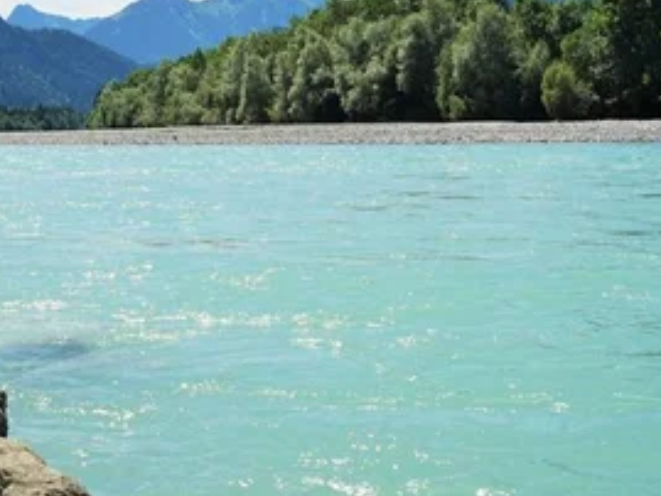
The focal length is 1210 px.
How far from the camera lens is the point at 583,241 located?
1964 centimetres

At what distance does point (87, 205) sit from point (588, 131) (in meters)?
35.8

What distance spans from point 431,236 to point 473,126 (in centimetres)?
5278

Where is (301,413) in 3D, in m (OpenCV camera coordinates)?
(-0.22, 1.21, 8.80)

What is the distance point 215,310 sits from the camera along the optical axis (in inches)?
534

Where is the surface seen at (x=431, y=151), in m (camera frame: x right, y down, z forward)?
(4.67, -4.54, 57.00)

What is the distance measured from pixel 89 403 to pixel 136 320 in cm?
393

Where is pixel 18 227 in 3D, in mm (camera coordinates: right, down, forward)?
(-6535, -439, 24914)

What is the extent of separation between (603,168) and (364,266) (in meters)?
23.6

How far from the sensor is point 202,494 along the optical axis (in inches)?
274

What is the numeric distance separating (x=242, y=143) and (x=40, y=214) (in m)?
47.8

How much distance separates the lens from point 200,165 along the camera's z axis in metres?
50.5

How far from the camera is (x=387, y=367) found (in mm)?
10422

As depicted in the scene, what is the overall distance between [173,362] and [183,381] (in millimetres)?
836

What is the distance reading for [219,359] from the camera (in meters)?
10.8

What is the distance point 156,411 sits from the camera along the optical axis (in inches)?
349

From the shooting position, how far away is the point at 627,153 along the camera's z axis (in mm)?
47878

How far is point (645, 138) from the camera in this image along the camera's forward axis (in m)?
57.6
